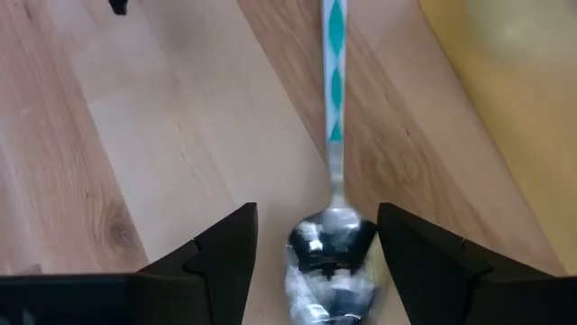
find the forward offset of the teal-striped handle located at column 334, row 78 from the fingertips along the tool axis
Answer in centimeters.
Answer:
3.7
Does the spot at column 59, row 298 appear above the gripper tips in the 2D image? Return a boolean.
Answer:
False
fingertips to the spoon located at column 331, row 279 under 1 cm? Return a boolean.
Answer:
False
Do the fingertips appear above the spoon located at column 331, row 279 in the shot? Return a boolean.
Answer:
True
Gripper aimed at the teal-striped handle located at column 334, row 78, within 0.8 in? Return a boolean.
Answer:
False
